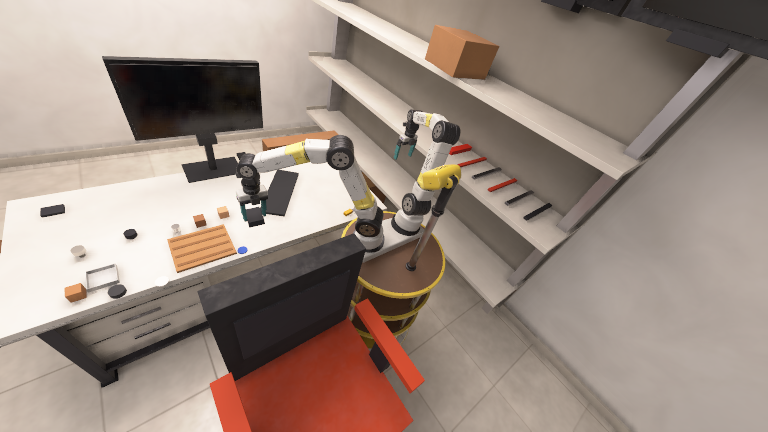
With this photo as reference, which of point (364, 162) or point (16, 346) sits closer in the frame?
point (16, 346)

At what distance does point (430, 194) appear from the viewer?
1445 mm

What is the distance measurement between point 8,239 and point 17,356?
79.8 cm

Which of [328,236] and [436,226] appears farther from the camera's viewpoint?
[328,236]

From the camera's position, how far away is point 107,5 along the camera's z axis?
7.143 ft

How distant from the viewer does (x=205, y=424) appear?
1.521 m

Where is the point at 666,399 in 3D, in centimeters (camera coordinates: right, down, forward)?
(172.0, 111.8, 172.4)

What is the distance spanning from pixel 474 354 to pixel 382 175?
1629 mm

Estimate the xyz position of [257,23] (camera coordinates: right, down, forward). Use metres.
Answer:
(-1.258, -1.914, 2.814)

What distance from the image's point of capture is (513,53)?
1.654 metres

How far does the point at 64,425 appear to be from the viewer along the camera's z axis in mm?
1401

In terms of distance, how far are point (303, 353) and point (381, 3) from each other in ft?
8.638

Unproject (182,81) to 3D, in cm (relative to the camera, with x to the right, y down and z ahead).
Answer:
(-102.1, -68.1, 143.4)

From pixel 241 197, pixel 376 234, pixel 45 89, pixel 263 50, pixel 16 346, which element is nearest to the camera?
pixel 241 197

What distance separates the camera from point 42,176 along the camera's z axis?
7.948 ft

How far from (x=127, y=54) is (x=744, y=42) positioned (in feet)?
12.323

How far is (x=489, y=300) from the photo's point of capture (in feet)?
5.981

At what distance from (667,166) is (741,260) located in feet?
1.740

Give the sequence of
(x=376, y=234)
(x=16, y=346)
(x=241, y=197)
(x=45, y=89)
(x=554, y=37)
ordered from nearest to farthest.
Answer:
(x=241, y=197) < (x=376, y=234) < (x=554, y=37) < (x=16, y=346) < (x=45, y=89)

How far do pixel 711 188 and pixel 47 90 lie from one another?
4.455 meters

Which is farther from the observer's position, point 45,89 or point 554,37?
point 45,89

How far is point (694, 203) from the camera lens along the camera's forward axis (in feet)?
4.590

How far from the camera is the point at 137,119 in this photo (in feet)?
4.681
